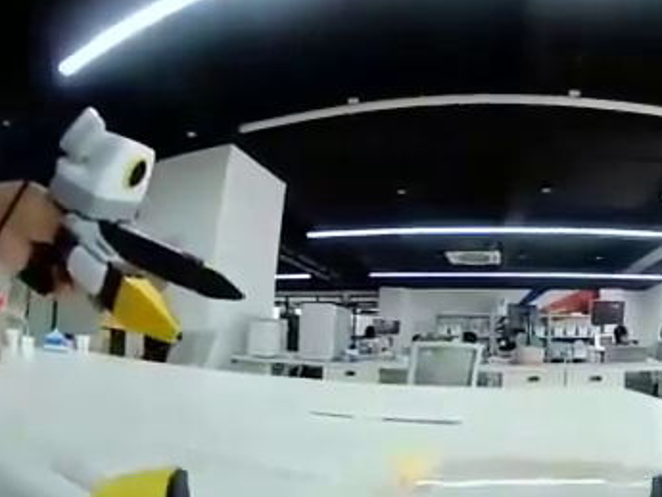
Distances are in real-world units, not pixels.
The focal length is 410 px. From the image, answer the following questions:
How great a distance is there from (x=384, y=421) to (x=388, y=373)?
2100mm

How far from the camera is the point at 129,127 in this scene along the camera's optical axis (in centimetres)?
337.4

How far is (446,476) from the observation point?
29.4 centimetres

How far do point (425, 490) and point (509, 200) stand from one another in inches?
173.84

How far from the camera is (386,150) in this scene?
3.602 meters

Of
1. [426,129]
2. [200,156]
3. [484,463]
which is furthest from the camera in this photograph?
[200,156]

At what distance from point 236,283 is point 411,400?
9.263ft

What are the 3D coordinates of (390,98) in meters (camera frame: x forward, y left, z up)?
(2.796, -0.387, 1.098)

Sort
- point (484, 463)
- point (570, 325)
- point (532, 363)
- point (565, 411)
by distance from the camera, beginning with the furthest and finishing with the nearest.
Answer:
point (570, 325) → point (532, 363) → point (565, 411) → point (484, 463)

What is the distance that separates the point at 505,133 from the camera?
3045 millimetres

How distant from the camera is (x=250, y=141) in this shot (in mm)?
3616

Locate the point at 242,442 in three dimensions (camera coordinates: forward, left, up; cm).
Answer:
(41.8, 10.9, -21.3)

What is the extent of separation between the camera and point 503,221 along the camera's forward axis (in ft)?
15.431

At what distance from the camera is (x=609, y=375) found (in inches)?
79.15

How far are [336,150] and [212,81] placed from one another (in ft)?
4.445

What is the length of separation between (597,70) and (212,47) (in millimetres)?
2609

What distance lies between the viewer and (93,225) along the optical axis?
0.267 metres

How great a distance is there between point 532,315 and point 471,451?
4954 millimetres

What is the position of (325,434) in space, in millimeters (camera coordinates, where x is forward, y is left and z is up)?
(482, 14, -236)

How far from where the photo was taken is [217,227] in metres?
3.289

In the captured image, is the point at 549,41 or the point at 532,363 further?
the point at 532,363

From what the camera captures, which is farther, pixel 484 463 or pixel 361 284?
pixel 361 284

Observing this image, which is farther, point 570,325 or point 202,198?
point 570,325
